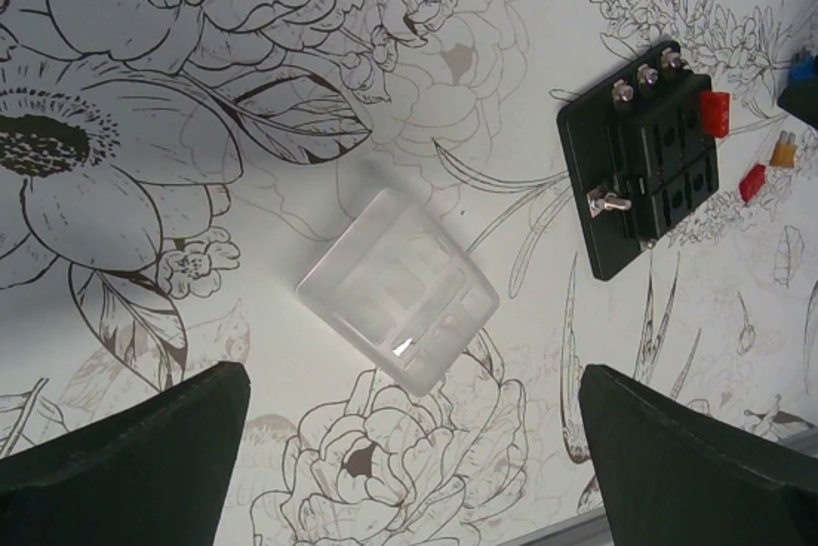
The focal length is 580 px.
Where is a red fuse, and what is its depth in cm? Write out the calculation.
Location: (715, 103)
Edges: (715, 92), (715, 137)
Size in pixels = 137 − 92 = 45 px
True size ≈ 1.8 cm
Depth = focal length × true size ÷ size in pixels = 580 × 1.8 ÷ 45 = 23.2 cm
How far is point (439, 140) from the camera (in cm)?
20.3
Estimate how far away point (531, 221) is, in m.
0.239
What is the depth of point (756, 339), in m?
0.384
